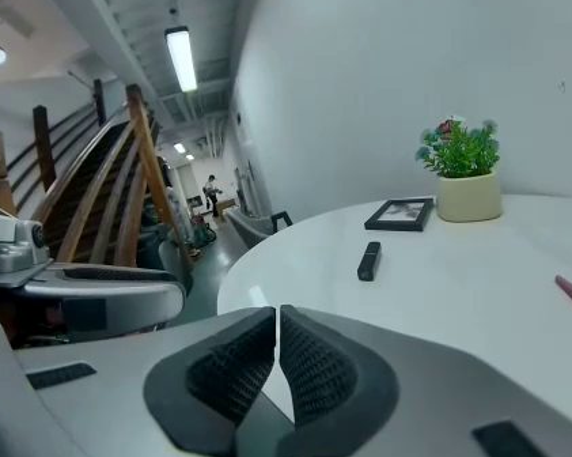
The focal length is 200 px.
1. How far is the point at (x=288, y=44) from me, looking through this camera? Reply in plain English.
From where the picture was taken, the point at (x=288, y=44) is about 956 millimetres away.
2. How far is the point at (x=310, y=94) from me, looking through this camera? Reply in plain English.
From where the picture was taken, the point at (x=310, y=94) is about 1000 millimetres away.
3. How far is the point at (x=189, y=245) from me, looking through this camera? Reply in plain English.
From where the picture was taken, the point at (x=189, y=245) is about 3125 millimetres away.
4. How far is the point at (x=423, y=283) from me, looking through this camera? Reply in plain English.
From where the picture was taken, the point at (x=423, y=283) is about 234 millimetres away.
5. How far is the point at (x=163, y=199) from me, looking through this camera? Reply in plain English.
From where the picture was taken, the point at (x=163, y=199) is about 2276 millimetres away.
